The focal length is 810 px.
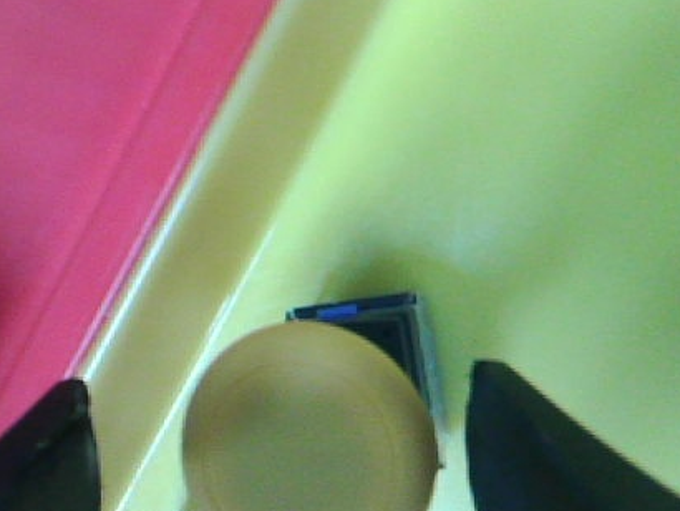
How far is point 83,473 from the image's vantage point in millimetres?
103

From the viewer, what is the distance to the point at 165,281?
18.1 centimetres

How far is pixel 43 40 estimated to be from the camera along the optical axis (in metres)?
0.21

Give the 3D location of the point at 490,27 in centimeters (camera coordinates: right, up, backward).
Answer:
(3.4, 5.2, -18.7)

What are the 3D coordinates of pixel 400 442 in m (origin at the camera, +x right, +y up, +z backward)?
(0.008, -0.026, -0.119)

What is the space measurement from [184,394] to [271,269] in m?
0.04

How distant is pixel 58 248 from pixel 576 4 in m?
0.14

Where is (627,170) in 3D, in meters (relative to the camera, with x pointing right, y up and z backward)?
(0.062, 0.019, -0.183)

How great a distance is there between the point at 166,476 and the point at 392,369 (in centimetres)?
10.7

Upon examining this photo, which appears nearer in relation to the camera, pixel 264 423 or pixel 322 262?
pixel 264 423

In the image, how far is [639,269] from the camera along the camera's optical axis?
184mm

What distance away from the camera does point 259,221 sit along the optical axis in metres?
0.20

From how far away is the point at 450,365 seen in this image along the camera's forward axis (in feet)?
0.63

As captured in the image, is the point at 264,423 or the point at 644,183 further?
the point at 644,183

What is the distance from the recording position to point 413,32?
19.1cm

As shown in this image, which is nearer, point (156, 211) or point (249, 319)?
point (156, 211)

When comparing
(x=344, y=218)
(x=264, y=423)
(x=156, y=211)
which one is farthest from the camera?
(x=344, y=218)

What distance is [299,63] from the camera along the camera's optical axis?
0.18 m

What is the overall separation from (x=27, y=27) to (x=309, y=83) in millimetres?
82

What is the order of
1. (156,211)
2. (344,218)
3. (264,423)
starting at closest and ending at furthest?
1. (264,423)
2. (156,211)
3. (344,218)

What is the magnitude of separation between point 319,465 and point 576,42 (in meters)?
0.11

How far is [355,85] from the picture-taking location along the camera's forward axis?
0.19 metres

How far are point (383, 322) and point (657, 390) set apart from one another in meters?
0.06
